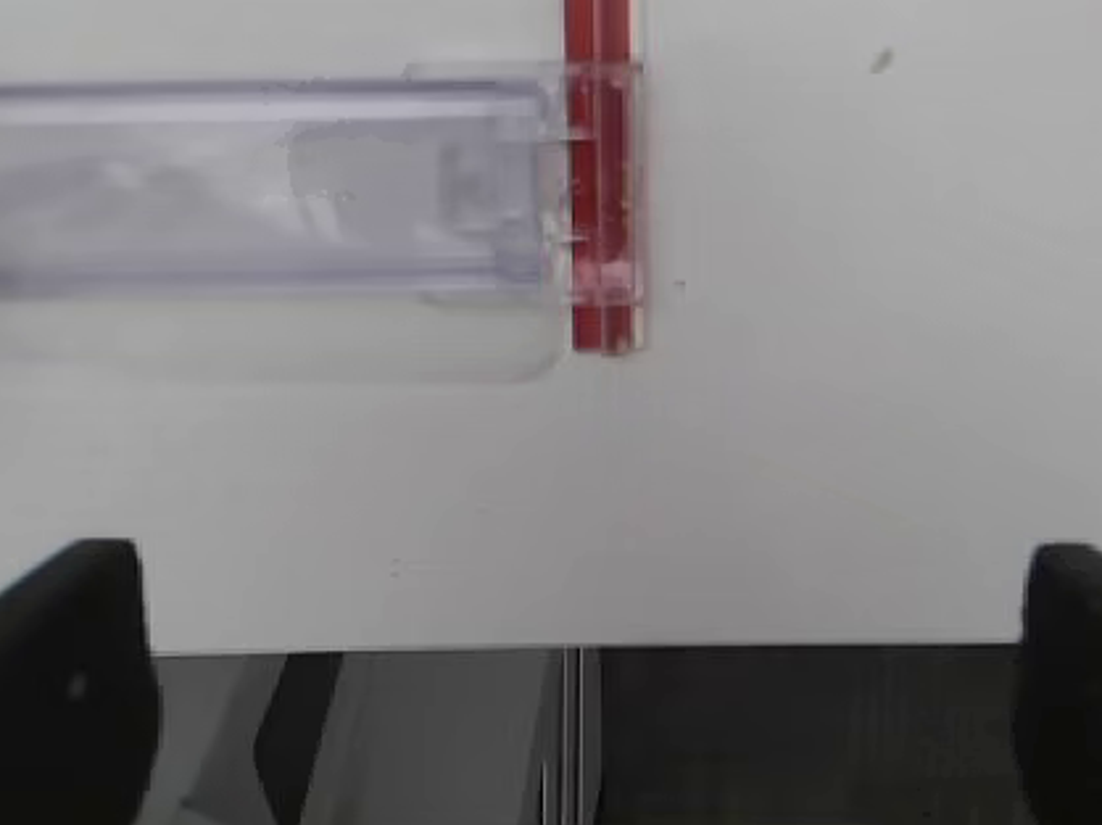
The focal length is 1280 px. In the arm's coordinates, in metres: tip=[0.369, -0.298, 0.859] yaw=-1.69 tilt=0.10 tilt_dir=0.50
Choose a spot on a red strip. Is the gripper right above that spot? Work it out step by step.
Red strip: at (607, 148)
Spot straight below the gripper: (616, 313)
Error right in the picture ≈ -0.002 m
Error up in the picture ≈ 0.028 m
Picture right, in the arm's axes = (cos(yaw), sin(yaw)) = (cos(-1.69), sin(-1.69)) = (-0.119, -0.993)
Picture up, in the arm's axes = (-sin(yaw), cos(yaw)) = (0.993, -0.119)
Move = error right · picture right + error up · picture up = -0.002 · (-0.119, -0.993) + 0.028 · (0.993, -0.119) = (0.028, -0.001) m
Target = tip + move = (0.369, -0.298) + (0.028, -0.001) = (0.397, -0.299) m
Distance to move = √(0.028² + (-0.001)²) = 0.028 m
Lined up (within 0.02 m)? 0.028 ≥ 0.02, so no
